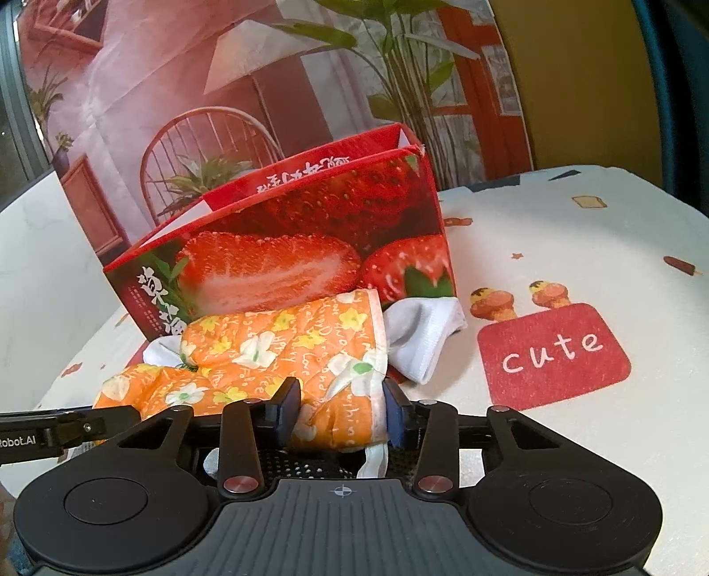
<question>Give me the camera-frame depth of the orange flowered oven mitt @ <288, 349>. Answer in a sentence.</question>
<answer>The camera sees the orange flowered oven mitt @ <288, 349> at a depth of 0.212 m.</answer>
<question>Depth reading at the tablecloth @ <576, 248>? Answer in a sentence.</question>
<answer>By my estimate, the tablecloth @ <576, 248> is 0.250 m from the camera.</answer>
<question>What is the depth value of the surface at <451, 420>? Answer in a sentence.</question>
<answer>From the lens, the surface at <451, 420> is about 0.083 m away.</answer>
